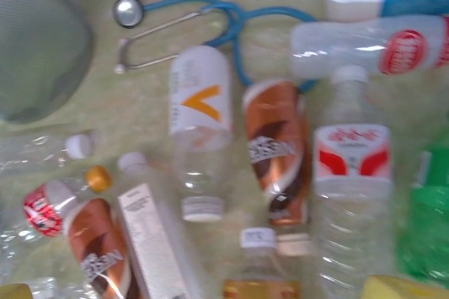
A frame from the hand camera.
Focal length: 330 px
### Reading the image line by line, starting at the top like a page of text, which of the green bottle seen at <428, 242> or the white-labelled bottle seen at <391, 45> comes earlier?
1: the green bottle
2: the white-labelled bottle
2

### To bring the green bottle seen at <428, 242> within the gripper's grasp, should the gripper travel toward the camera image's left side?
1: no
2: yes
1

